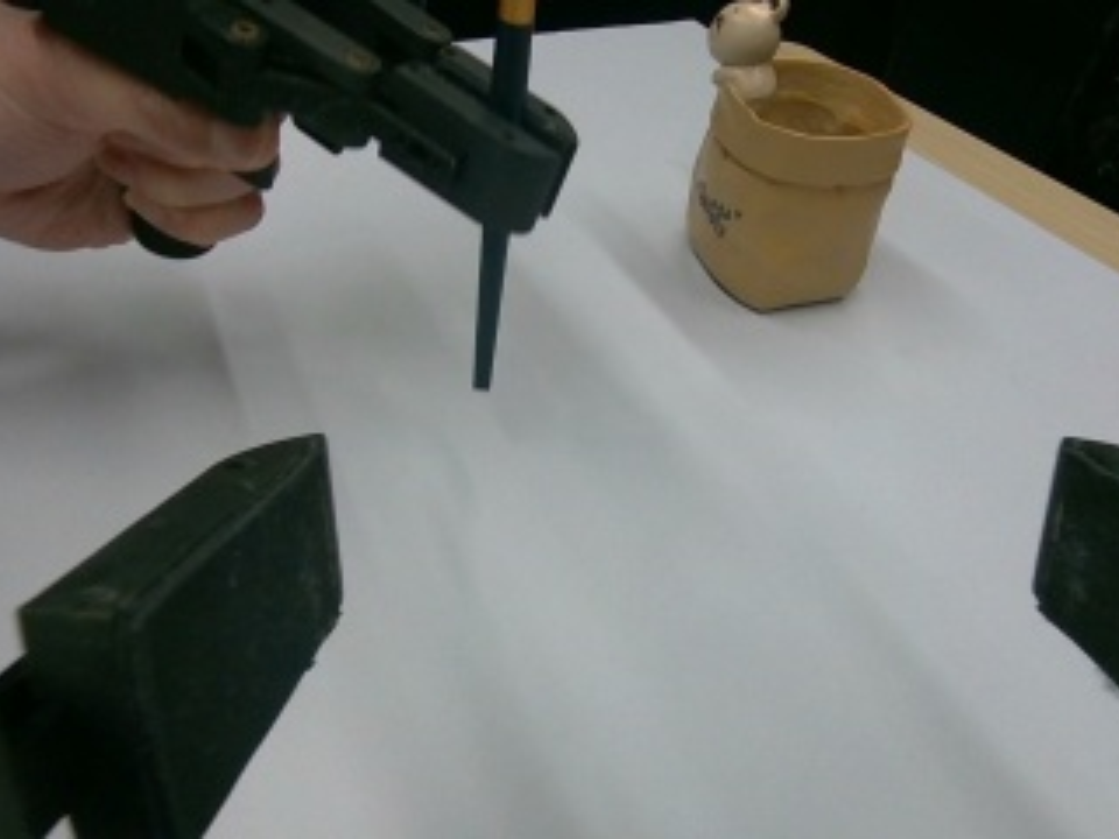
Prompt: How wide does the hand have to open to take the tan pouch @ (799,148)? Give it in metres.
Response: Just about 0.072 metres.

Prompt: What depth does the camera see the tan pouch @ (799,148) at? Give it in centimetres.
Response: I'd estimate 26.3 centimetres.

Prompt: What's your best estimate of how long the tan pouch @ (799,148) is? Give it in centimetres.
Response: Probably 10.5 centimetres.

